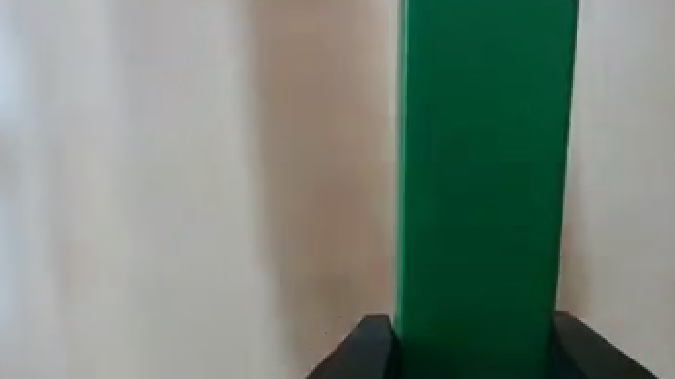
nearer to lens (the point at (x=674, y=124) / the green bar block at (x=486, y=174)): the green bar block at (x=486, y=174)
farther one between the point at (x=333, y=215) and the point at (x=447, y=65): the point at (x=333, y=215)
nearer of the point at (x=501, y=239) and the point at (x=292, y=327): the point at (x=501, y=239)
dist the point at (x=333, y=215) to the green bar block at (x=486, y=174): 9.7 centimetres
